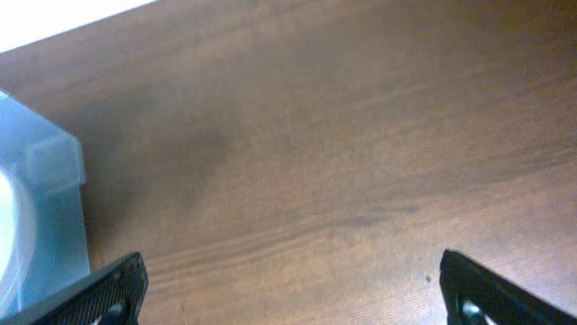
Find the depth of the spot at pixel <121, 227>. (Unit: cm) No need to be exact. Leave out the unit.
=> 35
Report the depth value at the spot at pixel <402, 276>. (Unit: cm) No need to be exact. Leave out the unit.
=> 30
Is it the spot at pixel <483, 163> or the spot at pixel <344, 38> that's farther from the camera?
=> spot at pixel <344, 38>
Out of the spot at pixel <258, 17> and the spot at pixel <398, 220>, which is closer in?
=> spot at pixel <398, 220>
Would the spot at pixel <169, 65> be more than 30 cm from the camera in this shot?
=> Yep
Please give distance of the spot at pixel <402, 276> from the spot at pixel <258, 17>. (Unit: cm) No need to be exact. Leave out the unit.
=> 38
